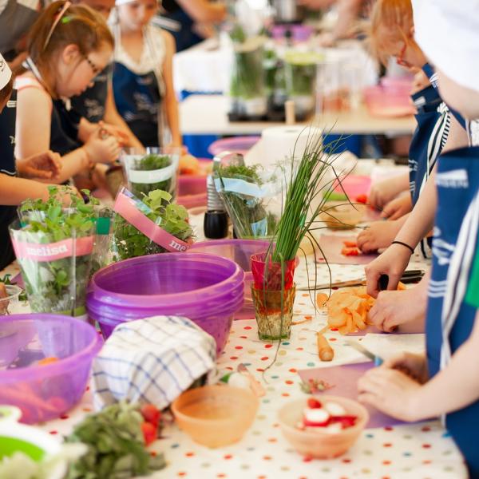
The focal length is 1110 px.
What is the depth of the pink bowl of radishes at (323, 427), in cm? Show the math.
Opposite edges: (278, 421), (368, 421)
Real size ≈ 13.4 cm
Size in the image = 368 − 278 = 90 px
Depth = focal length × real size ÷ size in the image = 1110 × 13.4 ÷ 90 = 165.3 cm
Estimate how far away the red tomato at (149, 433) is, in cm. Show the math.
Opposite edges: (144, 420), (150, 445)
Real size ≈ 3.8 cm
Size in the image = √((150 − 144)² + (445 − 420)²) = 26 px
Depth = focal length × real size ÷ size in the image = 1110 × 3.8 ÷ 26 = 162.2 cm
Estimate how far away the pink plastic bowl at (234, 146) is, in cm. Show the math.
Opposite edges: (208, 147), (256, 143)
Real size ≈ 13.7 cm
Size in the image = √((256 − 208)² + (147 − 143)²) = 48 px
Depth = focal length × real size ÷ size in the image = 1110 × 13.7 ÷ 48 = 316.8 cm
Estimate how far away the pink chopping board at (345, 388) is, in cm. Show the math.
Opposite edges: (299, 371), (403, 423)
Real size ≈ 19.6 cm
Size in the image = √((403 − 299)² + (423 − 371)²) = 116 px
Depth = focal length × real size ÷ size in the image = 1110 × 19.6 ÷ 116 = 187.6 cm
